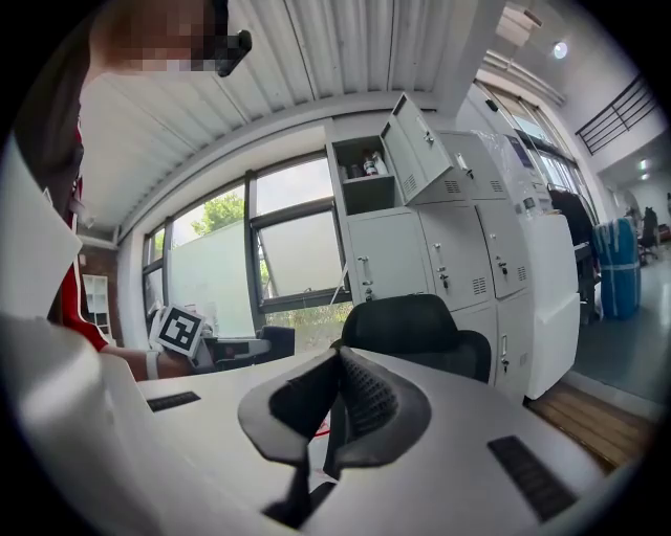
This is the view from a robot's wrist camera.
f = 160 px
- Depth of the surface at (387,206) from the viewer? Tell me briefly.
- Close to 85 cm.
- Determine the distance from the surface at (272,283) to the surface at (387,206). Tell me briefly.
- ~124 cm
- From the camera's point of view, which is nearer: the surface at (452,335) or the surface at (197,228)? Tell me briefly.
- Looks like the surface at (452,335).
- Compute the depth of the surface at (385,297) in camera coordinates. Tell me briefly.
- Maybe 58 cm.
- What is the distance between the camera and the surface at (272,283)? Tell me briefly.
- Roughly 151 cm.
